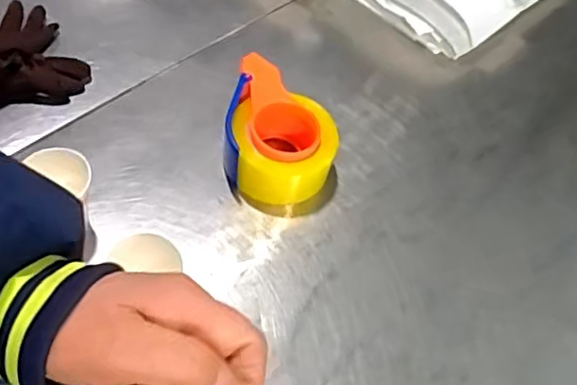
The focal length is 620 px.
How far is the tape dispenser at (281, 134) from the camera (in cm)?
73.0
